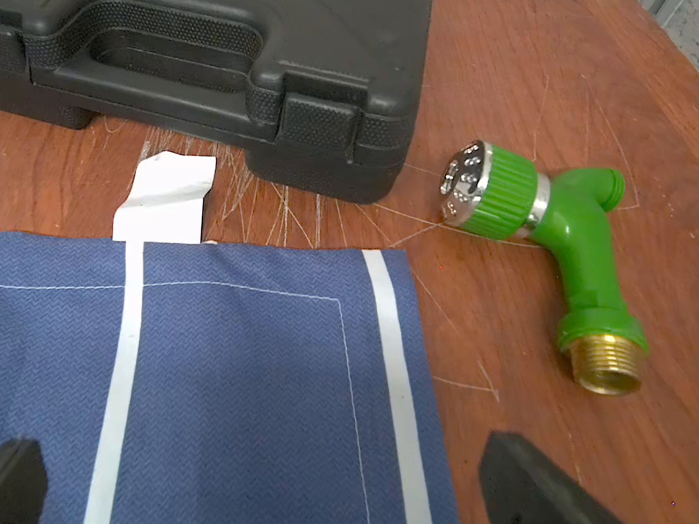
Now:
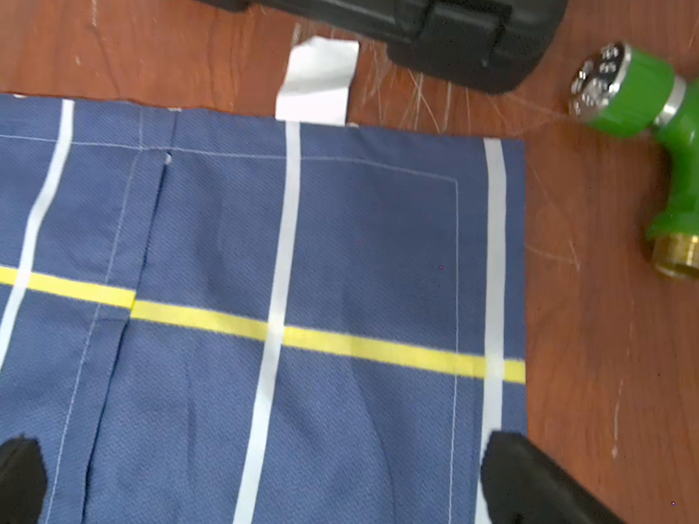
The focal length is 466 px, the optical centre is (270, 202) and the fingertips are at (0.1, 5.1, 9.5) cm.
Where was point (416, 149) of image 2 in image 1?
[287, 265]
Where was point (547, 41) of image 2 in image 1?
[408, 132]
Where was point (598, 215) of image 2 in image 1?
[501, 329]
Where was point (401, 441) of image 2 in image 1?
out of view
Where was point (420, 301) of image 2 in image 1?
[311, 472]
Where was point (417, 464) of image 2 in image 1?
out of view
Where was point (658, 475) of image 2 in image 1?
out of view
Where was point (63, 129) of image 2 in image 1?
out of view
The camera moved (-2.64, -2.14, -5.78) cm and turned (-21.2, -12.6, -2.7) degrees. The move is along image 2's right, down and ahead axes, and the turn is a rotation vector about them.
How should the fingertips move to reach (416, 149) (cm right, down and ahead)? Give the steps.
Same point in image 1: (287, 265)
Lens distortion: small, but non-square pixels can throw off triangulation
Estimated depth ~ 25.7 cm
Right of the camera ~ 8.1 cm
Down from the camera ~ -2.7 cm
From the fingertips = (right, down, depth) - fingertips = (8.1, -2.7, 25.7) - (0.1, 5.1, 9.5) = (8.0, -7.8, 16.2) cm
If I closed now, would that point be between the fingertips? no
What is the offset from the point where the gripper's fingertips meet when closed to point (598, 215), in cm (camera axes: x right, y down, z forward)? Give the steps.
Same point in image 1: (501, 329)
Lens distortion: small, but non-square pixels can throw off triangulation
Estimated depth ~ 23.9 cm
Right of the camera = (x - centre x) * depth / focal length = (598 - 270) * 23.9 / 466 = 16.8 cm
Down from the camera = (y - centre y) * depth / focal length = (215 - 202) * 23.9 / 466 = 0.7 cm
From the fingertips = (right, down, depth) - fingertips = (16.8, 0.7, 23.9) - (0.1, 5.1, 9.5) = (16.7, -4.4, 14.4) cm
If I closed now, would that point be between the fingertips? no
